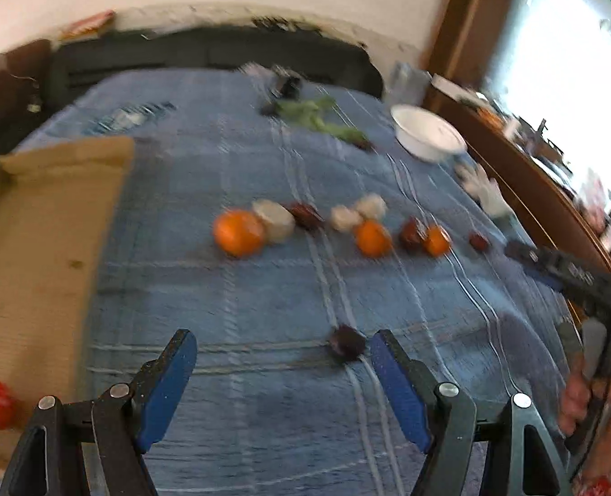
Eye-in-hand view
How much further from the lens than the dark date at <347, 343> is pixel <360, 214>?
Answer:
It's 9.6 cm farther away.
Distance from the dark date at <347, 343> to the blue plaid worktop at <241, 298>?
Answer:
Straight line: 7.7 cm.
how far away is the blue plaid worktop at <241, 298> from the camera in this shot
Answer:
It's about 18.5 cm away.
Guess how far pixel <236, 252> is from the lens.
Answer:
The depth is 19.8 cm.
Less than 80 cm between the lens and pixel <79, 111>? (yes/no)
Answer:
yes
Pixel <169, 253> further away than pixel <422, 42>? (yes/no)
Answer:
no
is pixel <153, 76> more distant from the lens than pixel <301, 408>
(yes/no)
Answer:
yes
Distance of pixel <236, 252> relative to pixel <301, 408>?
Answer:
approx 11.6 cm
